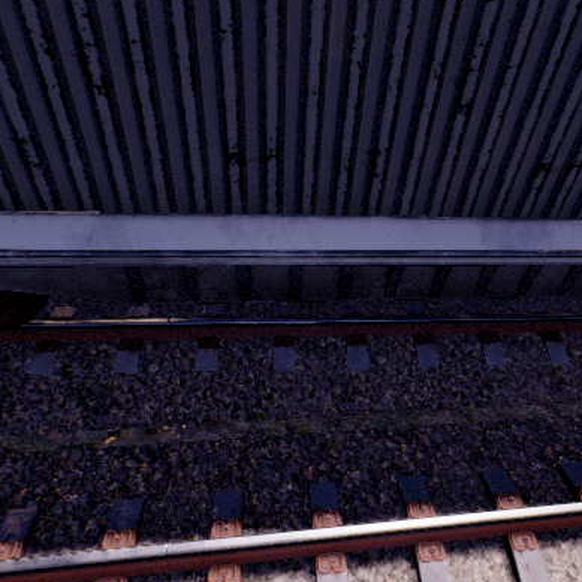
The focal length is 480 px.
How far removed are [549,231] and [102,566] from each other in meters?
4.41

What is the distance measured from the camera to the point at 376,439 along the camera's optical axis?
4.59 m

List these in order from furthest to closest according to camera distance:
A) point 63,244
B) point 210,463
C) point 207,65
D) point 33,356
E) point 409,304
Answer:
point 409,304
point 33,356
point 210,463
point 63,244
point 207,65

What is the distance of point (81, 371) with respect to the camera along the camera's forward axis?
4987mm

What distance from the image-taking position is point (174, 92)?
3.29 metres

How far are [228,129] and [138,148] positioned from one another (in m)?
0.68

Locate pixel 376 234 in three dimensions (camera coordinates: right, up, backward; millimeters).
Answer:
(747, 493, -4023)

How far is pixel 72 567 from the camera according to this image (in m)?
3.61

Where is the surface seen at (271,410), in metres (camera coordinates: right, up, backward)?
(-0.16, -1.15, -4.78)

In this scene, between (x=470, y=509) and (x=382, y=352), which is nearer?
(x=470, y=509)

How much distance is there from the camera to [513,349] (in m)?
5.23

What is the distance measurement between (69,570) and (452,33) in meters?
4.49

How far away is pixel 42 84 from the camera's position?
324cm

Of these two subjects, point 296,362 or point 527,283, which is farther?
point 296,362

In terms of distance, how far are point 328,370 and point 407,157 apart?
2390 mm

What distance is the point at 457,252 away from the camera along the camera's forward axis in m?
4.09

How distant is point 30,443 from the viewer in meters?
4.60

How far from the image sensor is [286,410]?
477cm

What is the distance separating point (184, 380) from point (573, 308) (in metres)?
4.68

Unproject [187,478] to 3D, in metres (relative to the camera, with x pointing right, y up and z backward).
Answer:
(-0.84, -1.57, -4.30)

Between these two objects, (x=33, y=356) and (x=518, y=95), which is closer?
(x=518, y=95)

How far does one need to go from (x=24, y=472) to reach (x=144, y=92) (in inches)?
129

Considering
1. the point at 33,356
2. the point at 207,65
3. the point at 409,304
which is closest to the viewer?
the point at 207,65
